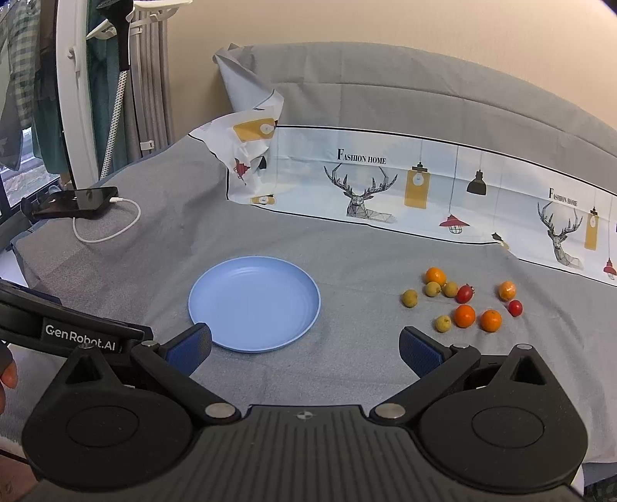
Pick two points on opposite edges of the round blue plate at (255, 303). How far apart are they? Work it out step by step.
Physical size ≈ 19.5 cm
Edge pixels: (187, 304), (321, 304)
Apparent size = 321 - 187 = 134 px
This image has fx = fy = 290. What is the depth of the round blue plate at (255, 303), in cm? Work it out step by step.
Depth = focal length · physical size / apparent size = 290 · 19.5 / 134 = 42.2 cm
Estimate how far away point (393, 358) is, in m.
0.364
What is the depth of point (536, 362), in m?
0.066
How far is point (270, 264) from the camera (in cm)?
48.8
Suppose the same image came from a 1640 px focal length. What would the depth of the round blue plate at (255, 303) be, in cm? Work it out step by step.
Depth = focal length · physical size / apparent size = 1640 · 19.5 / 134 = 238.7 cm
